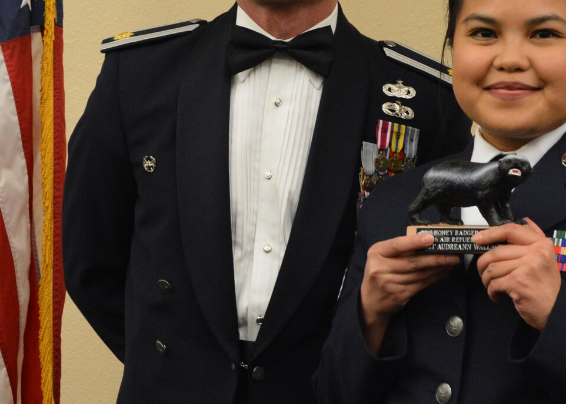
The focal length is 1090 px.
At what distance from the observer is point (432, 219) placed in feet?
4.74

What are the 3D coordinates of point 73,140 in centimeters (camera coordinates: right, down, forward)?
(-37, -11, 198)

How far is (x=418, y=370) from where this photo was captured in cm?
142

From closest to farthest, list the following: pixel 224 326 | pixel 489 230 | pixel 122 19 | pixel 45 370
pixel 489 230 → pixel 224 326 → pixel 45 370 → pixel 122 19

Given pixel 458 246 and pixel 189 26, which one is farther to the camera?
pixel 189 26

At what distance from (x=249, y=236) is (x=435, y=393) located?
53 centimetres

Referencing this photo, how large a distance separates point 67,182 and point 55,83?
0.82ft

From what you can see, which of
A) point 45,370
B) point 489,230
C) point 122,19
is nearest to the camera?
point 489,230

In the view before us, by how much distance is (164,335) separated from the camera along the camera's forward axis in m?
1.82

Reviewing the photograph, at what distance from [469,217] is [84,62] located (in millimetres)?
1627

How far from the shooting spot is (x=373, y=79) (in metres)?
1.90

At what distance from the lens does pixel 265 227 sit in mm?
1796

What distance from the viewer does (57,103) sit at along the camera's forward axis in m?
2.16

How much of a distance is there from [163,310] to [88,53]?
1.20 m

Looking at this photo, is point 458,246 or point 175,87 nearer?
point 458,246

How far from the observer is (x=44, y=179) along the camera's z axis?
208cm

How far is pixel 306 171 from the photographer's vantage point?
179cm

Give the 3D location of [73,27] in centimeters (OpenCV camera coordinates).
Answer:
(-53, -45, 284)

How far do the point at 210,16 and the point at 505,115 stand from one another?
1522 mm

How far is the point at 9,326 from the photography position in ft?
6.93

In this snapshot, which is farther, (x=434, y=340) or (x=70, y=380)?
(x=70, y=380)

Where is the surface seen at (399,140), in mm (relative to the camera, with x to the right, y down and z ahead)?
(198, -104, 1839)

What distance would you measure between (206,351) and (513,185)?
0.67m
